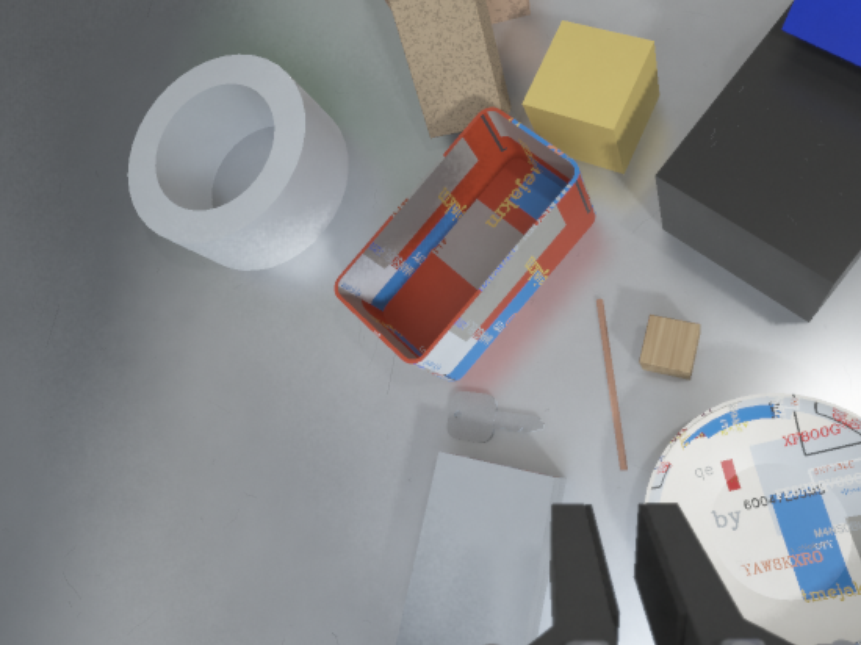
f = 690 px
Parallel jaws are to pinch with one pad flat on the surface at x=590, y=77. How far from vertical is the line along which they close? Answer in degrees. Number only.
0
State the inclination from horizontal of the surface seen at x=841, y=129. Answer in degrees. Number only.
0
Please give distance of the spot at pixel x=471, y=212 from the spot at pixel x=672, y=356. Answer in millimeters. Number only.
134
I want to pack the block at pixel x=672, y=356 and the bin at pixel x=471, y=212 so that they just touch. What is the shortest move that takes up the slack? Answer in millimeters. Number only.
57
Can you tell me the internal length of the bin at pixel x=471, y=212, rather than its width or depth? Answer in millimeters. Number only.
113
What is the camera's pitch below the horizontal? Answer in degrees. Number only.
65
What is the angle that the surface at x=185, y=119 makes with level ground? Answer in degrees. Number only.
90
